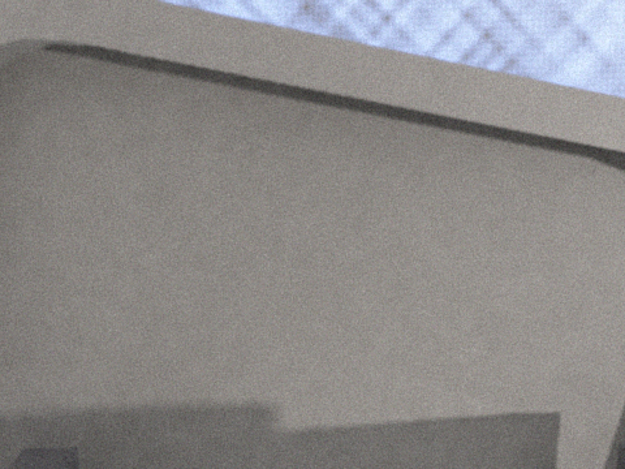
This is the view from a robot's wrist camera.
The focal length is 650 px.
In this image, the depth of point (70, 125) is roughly 3.7in.
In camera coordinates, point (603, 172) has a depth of 4.0in.
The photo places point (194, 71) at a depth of 3.7in.
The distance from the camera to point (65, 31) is 3.1in.
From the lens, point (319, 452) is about 4.3in away.
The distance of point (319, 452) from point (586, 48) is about 3.1in.
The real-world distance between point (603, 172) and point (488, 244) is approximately 0.8in.
